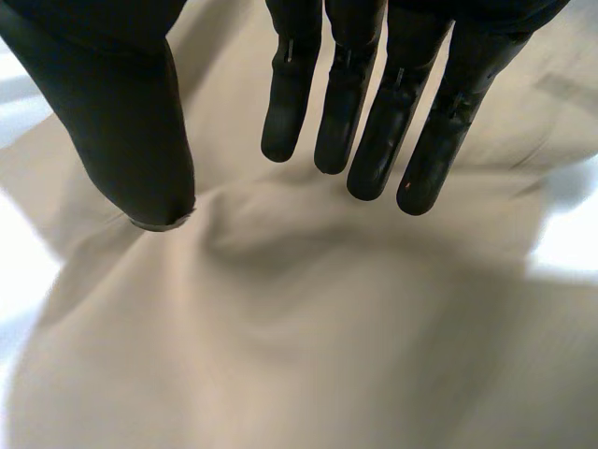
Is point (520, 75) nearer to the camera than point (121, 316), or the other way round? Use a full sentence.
Between point (121, 316) and point (520, 75), the one closer to the camera is point (121, 316).

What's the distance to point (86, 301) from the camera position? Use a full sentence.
Point (86, 301) lies at roughly 11.5 in from the camera.

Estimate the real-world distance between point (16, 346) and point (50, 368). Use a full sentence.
Measured in 3D, the distance from point (16, 346) to point (50, 368) is 1.8 in.

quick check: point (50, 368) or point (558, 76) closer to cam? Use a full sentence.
Measured from the camera, the closer of point (50, 368) and point (558, 76) is point (50, 368).

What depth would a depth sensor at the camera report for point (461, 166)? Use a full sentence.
From the look of it, point (461, 166) is 12.2 in from the camera.

